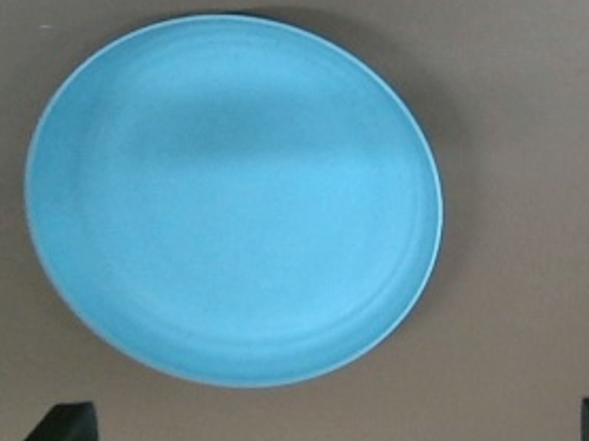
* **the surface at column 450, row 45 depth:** 37 cm
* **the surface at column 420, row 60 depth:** 38 cm
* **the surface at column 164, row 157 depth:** 42 cm
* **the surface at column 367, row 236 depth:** 42 cm
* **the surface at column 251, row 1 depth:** 37 cm
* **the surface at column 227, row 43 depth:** 38 cm
